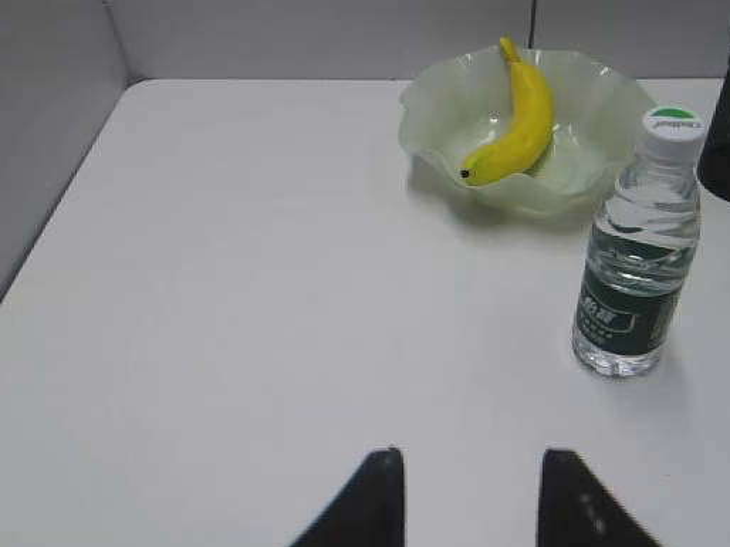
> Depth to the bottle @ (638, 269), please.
Approx. 38.4 centimeters.
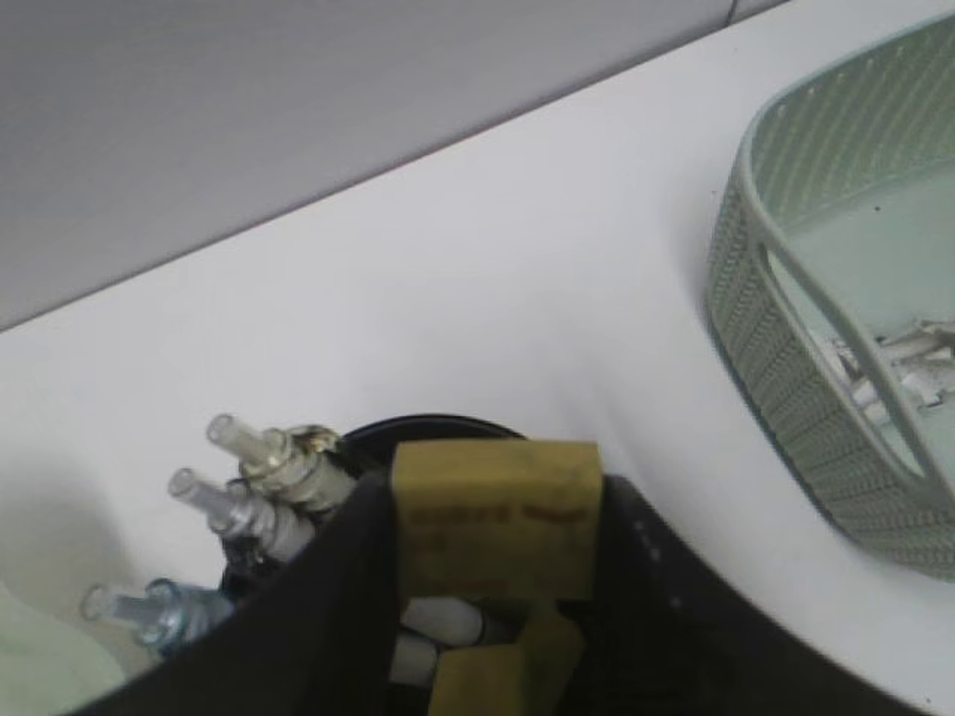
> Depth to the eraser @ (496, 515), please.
Approx. 10.8 centimeters.
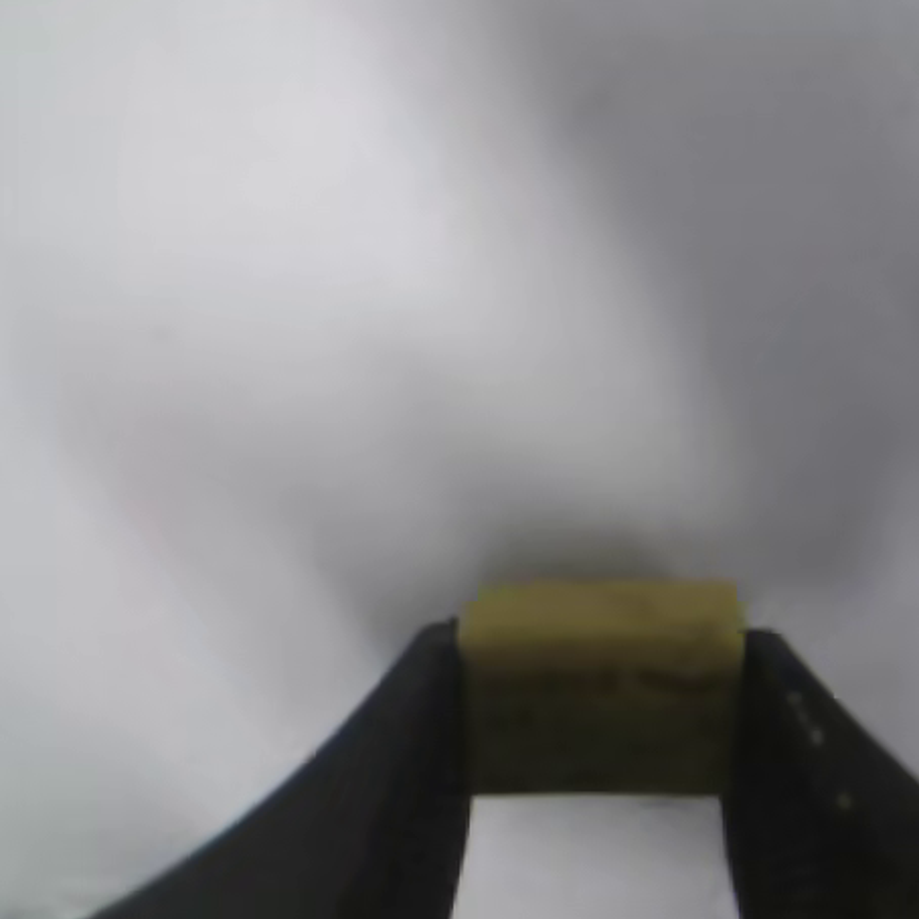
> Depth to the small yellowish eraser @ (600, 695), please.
Approx. 10.7 centimeters.
